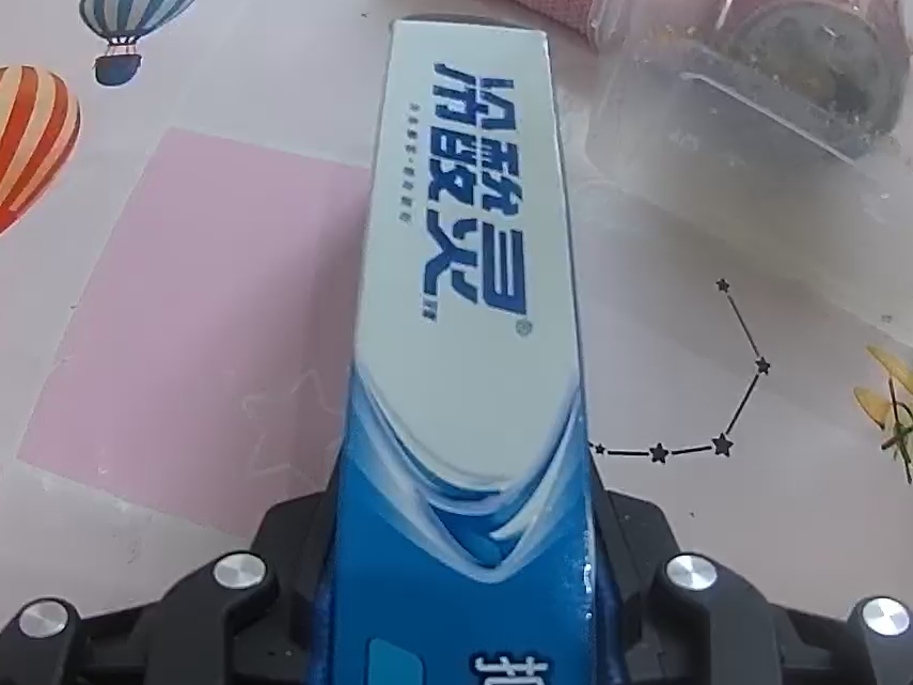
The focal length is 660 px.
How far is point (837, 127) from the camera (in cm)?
11.5
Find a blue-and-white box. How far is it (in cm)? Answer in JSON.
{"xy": [462, 669], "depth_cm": 7.1}
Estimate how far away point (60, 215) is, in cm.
14.6
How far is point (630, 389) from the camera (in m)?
0.149
